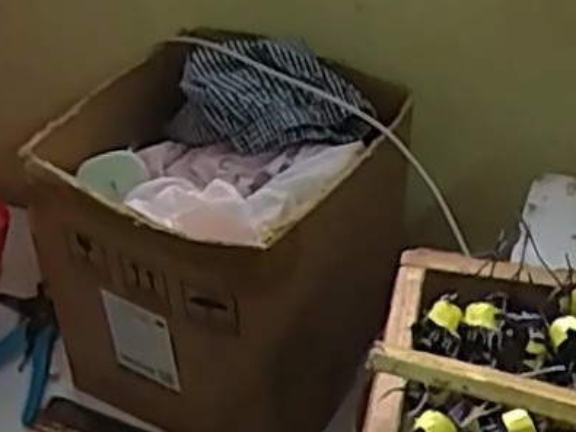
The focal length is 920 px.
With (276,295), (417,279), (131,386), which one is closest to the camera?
(417,279)

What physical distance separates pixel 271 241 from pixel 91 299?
0.211 meters

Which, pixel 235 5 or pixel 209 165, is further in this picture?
pixel 235 5

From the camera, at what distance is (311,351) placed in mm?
632

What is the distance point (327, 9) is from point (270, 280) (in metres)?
0.452

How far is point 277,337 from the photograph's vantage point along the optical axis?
0.617 metres

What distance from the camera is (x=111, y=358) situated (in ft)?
2.496

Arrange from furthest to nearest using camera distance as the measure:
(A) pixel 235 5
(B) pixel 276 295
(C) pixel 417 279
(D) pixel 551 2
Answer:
(A) pixel 235 5 → (D) pixel 551 2 → (B) pixel 276 295 → (C) pixel 417 279

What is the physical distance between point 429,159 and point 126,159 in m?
0.254

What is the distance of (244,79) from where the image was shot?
73.1cm

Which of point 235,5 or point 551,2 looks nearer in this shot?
point 551,2

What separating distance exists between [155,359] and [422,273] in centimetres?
26.2

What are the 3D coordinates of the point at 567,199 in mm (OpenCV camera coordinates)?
(192, -11, 615)

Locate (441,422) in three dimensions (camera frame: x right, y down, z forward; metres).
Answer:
(0.071, 0.095, 0.424)

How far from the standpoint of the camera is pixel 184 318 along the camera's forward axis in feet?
2.099

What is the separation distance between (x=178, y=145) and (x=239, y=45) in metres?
0.095

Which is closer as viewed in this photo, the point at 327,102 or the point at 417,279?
the point at 417,279

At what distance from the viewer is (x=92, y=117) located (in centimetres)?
76.3

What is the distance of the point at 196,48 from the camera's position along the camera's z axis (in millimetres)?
746

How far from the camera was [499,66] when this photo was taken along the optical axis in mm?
722

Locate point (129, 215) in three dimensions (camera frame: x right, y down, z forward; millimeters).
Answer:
(-103, -1, 618)

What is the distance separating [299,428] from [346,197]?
181 millimetres

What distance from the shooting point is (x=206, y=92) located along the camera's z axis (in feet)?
2.374
